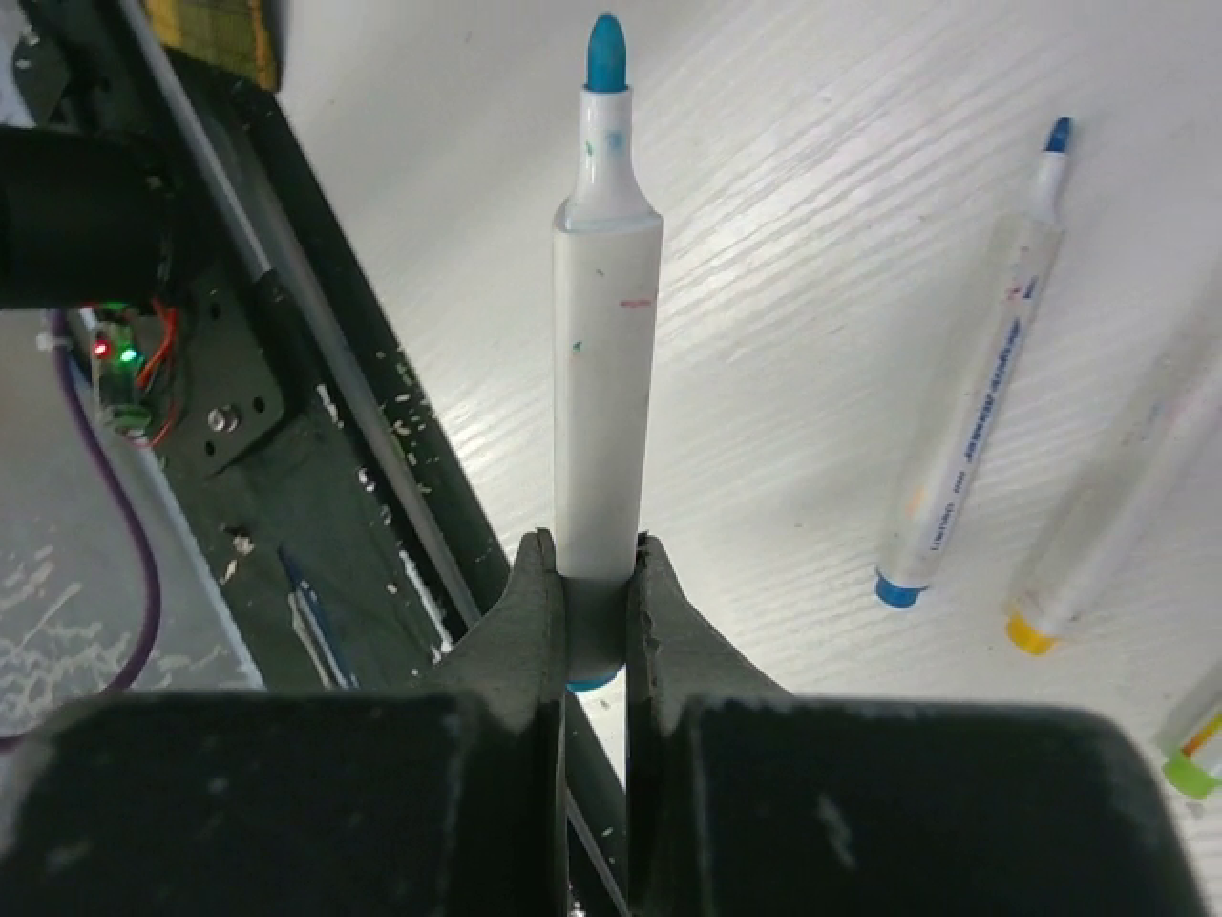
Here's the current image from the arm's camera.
Tell me if the pen barrel at pixel (604, 268) would slide into a 30 millimeters opening without touching the sides. Write 1 for yes and 0 for no.

1

